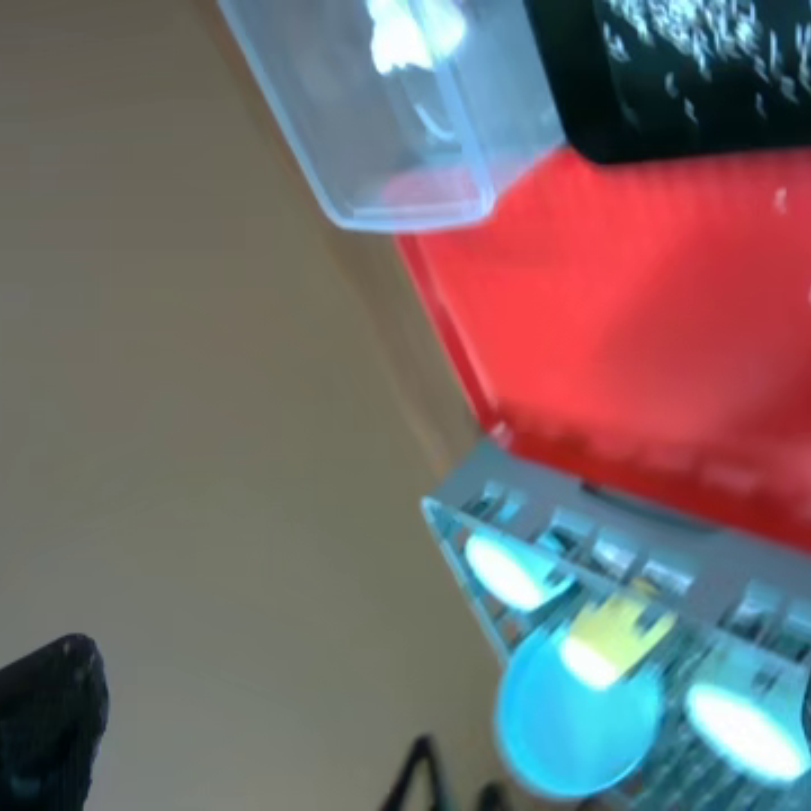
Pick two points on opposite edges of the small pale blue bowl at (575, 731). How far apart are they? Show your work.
Actual span ~ 16.7 cm
Edges: (500, 688), (647, 753)
Span in pixels = sqrt((647 - 500)**2 + (753 - 688)**2) = 161 px
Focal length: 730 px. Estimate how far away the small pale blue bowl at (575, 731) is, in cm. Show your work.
Depth = focal length * actual span / span in pixels = 730 * 16.7 / 161 = 75.7 cm
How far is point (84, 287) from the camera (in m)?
0.67
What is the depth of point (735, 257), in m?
0.42
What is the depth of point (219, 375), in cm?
75.9
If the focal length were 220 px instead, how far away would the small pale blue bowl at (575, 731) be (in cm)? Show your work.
Depth = focal length * actual span / span in pixels = 220 * 16.7 / 161 = 22.8 cm
